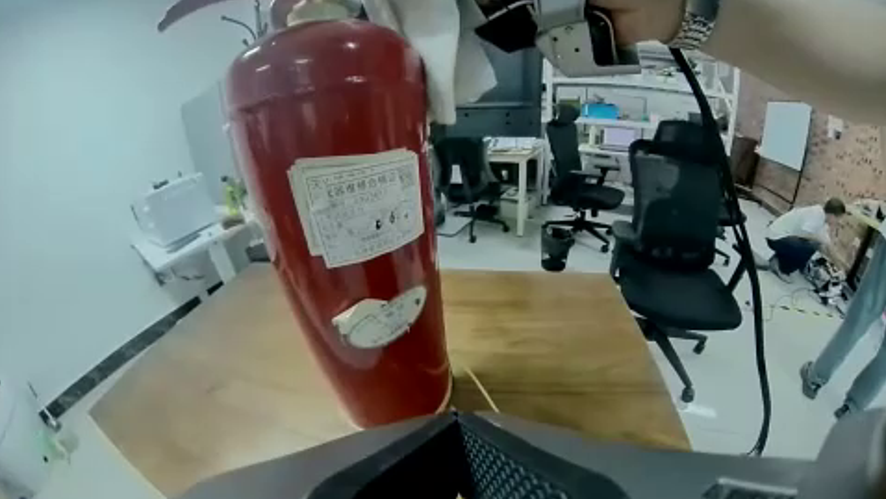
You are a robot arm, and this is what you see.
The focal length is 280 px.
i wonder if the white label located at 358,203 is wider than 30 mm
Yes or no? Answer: yes
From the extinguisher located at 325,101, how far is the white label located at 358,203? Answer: around 53 mm
